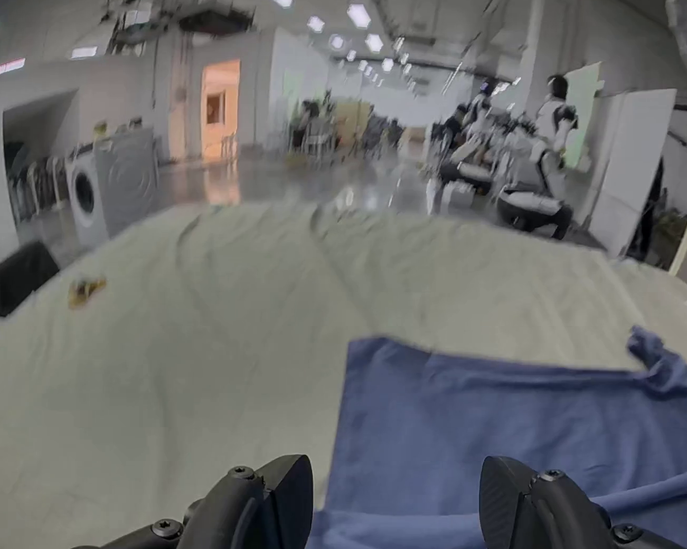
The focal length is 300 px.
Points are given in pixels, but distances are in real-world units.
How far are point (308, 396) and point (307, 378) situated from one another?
25 mm

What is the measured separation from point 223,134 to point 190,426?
7.252 metres

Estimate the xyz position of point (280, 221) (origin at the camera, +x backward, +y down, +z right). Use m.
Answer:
(-0.775, -0.139, -0.165)

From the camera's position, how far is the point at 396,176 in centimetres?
438.8

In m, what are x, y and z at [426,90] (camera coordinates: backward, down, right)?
(-5.596, -4.023, 1.556)

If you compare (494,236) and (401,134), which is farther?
(401,134)

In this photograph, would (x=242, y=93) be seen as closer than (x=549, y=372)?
No

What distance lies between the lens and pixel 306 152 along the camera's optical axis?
16.755ft

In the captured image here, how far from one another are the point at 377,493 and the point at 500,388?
0.189 meters

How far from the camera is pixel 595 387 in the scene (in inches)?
10.80

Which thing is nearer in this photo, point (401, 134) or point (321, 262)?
point (321, 262)

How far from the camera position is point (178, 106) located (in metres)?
5.731

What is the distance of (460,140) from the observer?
159.91 inches

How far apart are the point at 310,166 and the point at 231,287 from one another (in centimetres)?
481.4

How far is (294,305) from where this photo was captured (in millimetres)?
441

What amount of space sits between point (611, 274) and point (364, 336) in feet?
2.507

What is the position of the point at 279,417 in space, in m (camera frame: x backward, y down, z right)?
(-0.269, 0.137, -0.067)

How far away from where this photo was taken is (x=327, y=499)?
19.5cm

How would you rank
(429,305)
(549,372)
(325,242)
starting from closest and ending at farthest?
(549,372) < (429,305) < (325,242)

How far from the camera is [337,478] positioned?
21.2cm

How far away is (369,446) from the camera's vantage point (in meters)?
0.239

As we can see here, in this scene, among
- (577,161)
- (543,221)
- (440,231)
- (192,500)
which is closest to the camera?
(192,500)

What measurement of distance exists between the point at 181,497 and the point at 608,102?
4.361 meters
